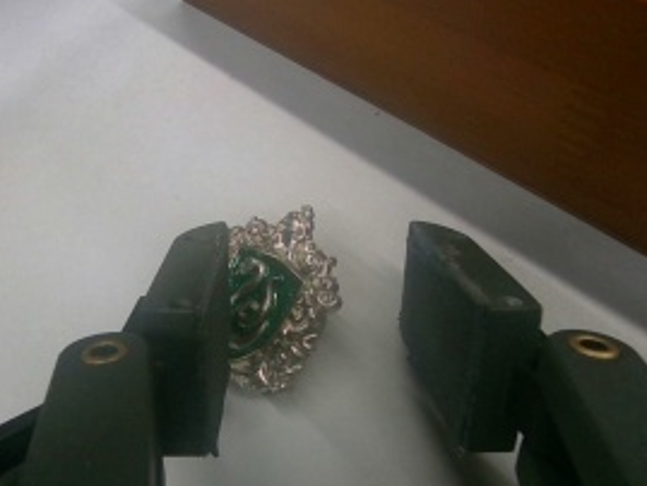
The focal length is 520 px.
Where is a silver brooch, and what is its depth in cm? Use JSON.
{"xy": [285, 297], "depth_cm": 10.1}
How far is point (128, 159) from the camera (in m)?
0.146
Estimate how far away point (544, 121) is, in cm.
9.8
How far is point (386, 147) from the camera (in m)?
0.130
